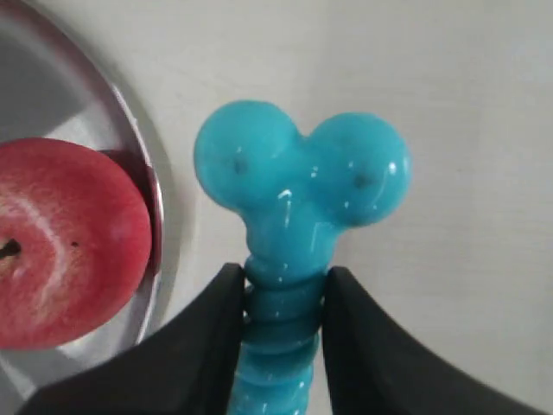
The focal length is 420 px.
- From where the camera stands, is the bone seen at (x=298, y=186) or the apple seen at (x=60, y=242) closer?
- The closer one is the bone.
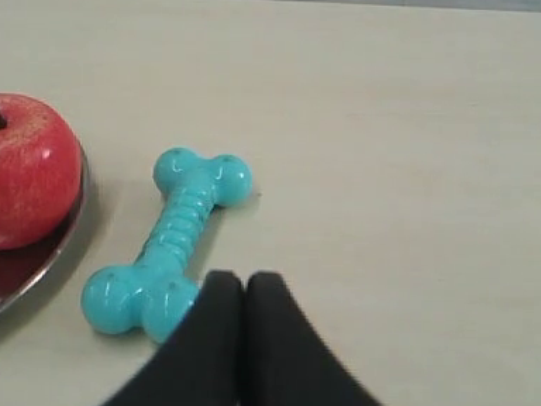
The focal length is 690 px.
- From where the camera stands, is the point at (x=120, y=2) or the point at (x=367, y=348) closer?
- The closer one is the point at (x=367, y=348).
